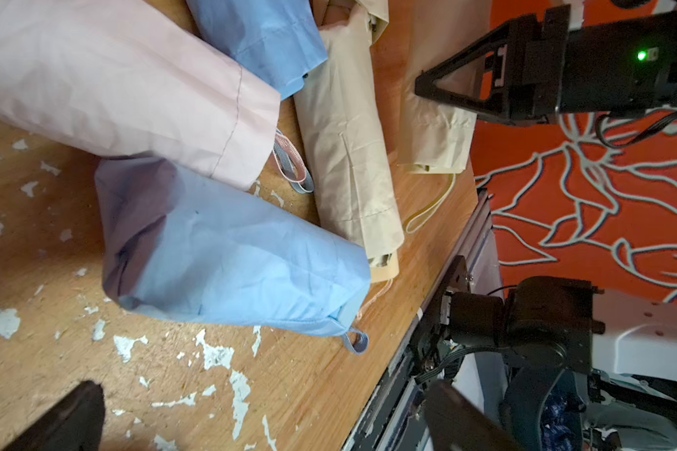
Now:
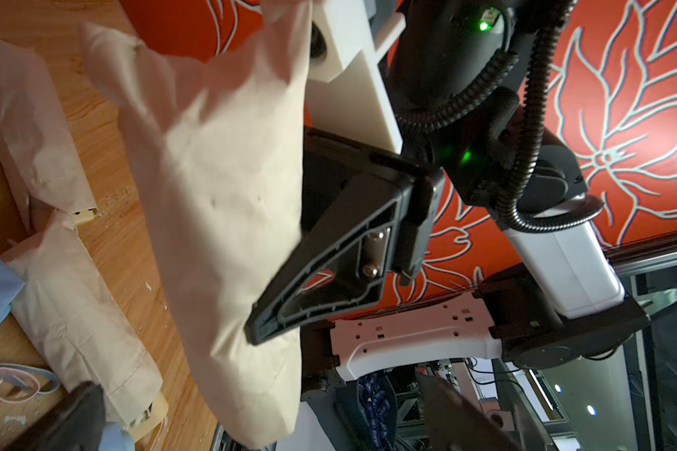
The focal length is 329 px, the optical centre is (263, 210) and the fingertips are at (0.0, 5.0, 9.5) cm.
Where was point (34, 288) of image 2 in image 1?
[331, 68]
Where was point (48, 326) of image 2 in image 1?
[331, 117]
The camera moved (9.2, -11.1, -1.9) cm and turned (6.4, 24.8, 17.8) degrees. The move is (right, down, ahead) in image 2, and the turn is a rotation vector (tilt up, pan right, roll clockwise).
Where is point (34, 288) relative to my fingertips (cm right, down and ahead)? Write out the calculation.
Same point in image 1: (331, 68)
Lens distortion: small, but non-square pixels can throw off triangulation
Depth by eye ~ 24.0 cm
Right of the camera ~ -16.7 cm
Down from the camera ~ 5.4 cm
Offset = (right, down, depth) - fingertips = (-16.7, 5.4, 24.0) - (0.0, 5.0, 9.5) = (-16.7, 0.4, 14.5) cm
If I closed now, would that point be between the fingertips? no
